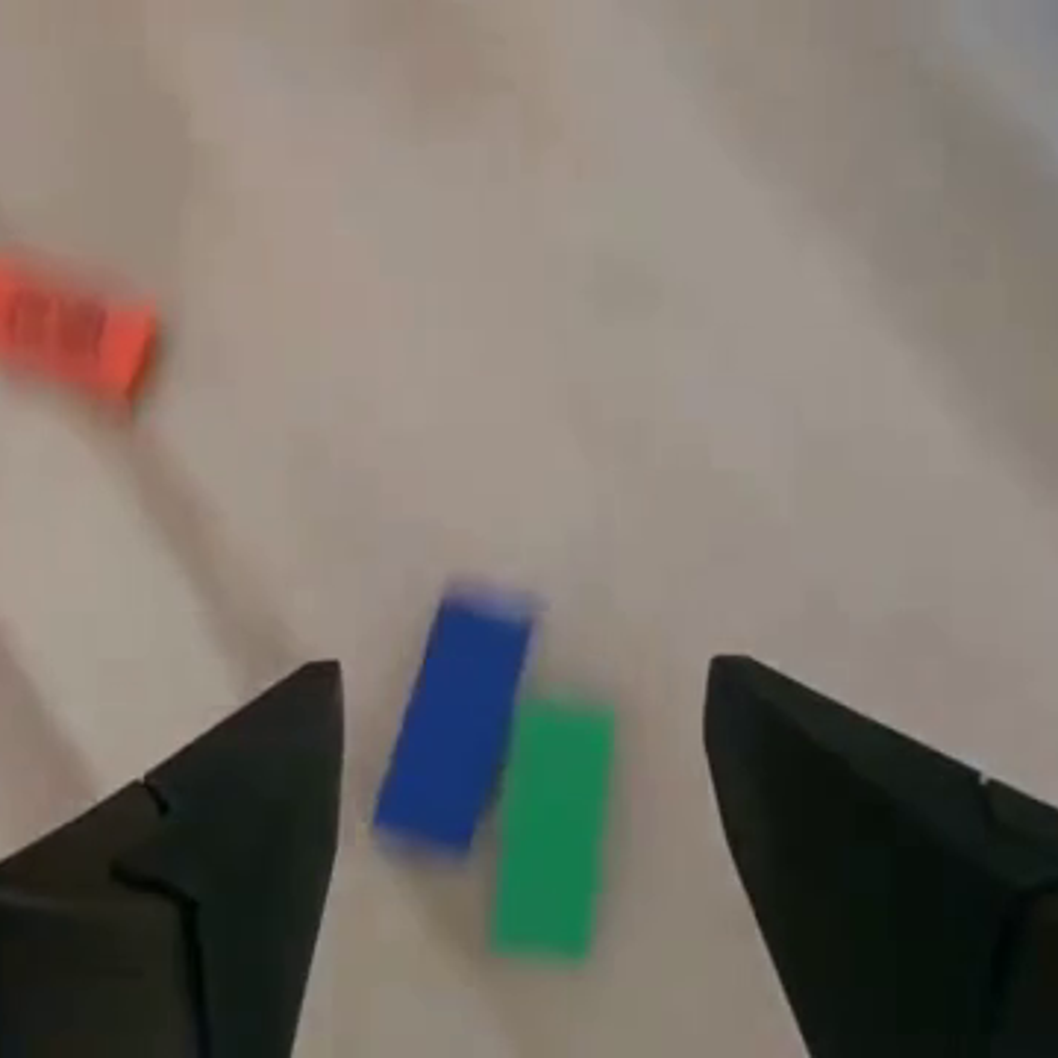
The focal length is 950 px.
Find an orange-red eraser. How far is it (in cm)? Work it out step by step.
Pixel: (51, 327)
Endpoints: (39, 372), (71, 283)
Size in the image = sqrt((71 - 39)^2 + (372 - 283)^2) = 95 px
Physical size: about 2.1 cm
Distance from the camera = focal length * physical size / size in the image = 950 * 2.1 / 95 = 21.0 cm
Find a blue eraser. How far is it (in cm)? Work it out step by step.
Pixel: (456, 730)
Endpoints: (422, 842), (498, 598)
Size in the image = sqrt((498 - 422)^2 + (842 - 598)^2) = 256 px
Physical size: about 4.9 cm
Distance from the camera = focal length * physical size / size in the image = 950 * 4.9 / 256 = 18.2 cm
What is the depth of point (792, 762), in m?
0.084
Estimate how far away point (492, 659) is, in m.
0.187
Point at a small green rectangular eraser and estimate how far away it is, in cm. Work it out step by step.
Pixel: (553, 812)
Endpoints: (539, 954), (565, 699)
Size in the image = sqrt((565 - 539)^2 + (954 - 699)^2) = 256 px
Physical size: about 4.8 cm
Distance from the camera = focal length * physical size / size in the image = 950 * 4.8 / 256 = 17.8 cm
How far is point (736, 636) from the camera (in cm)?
18.7
